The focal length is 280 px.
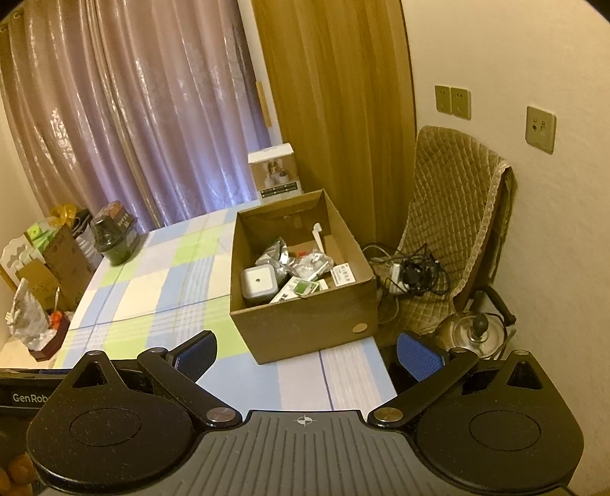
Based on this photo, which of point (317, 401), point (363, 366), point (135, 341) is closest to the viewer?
point (317, 401)

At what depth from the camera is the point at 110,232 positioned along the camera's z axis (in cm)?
76.8

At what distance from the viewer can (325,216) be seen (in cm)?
69.3

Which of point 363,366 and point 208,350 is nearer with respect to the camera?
point 208,350

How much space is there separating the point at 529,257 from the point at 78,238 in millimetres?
2178

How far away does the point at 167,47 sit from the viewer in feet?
3.848

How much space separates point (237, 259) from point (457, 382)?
1.622 ft

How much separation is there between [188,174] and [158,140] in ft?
1.016

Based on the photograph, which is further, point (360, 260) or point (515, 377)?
point (360, 260)

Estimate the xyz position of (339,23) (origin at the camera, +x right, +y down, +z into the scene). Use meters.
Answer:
(0.117, -0.778, 0.671)

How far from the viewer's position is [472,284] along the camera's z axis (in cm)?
76.9

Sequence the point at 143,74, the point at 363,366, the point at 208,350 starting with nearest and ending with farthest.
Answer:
the point at 208,350 < the point at 363,366 < the point at 143,74

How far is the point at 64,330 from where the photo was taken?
3.282ft

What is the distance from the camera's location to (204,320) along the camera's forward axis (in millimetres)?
577

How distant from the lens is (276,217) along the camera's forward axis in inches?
26.41

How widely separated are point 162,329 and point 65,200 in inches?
71.95

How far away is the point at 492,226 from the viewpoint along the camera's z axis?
66.5 centimetres

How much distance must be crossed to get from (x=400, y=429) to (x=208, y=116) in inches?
71.34

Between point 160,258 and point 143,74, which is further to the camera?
point 143,74

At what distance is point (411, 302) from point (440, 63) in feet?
2.619

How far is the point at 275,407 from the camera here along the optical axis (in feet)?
1.304

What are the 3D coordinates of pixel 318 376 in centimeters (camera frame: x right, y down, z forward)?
(2.3, 17.7, 42.9)

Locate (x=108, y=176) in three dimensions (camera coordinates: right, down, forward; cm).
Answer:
(-126.8, -57.5, 148.3)
